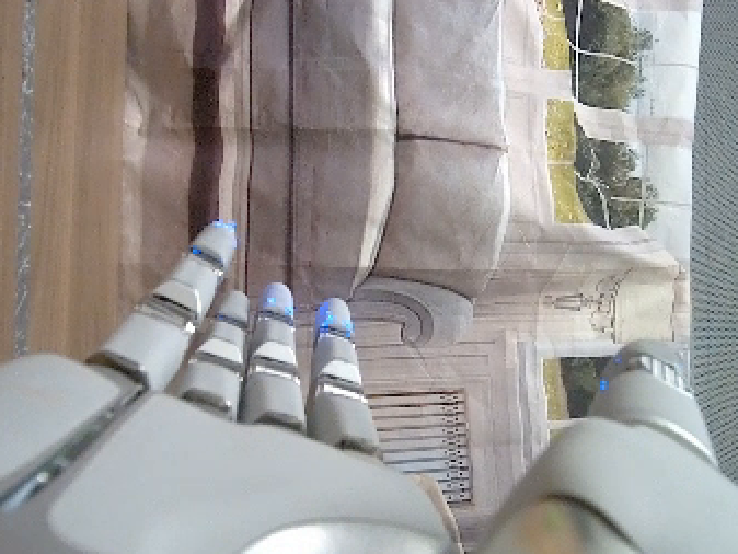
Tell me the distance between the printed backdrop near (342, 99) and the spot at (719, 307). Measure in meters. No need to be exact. approximately 1.25 m
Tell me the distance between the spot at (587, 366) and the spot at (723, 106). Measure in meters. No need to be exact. approximately 1.07 m
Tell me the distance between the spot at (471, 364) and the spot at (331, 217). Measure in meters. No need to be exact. approximately 0.27 m
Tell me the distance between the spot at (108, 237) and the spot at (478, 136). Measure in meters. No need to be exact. approximately 0.43 m
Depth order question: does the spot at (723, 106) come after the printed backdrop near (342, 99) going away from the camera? yes
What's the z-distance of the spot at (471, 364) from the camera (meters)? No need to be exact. approximately 0.66 m
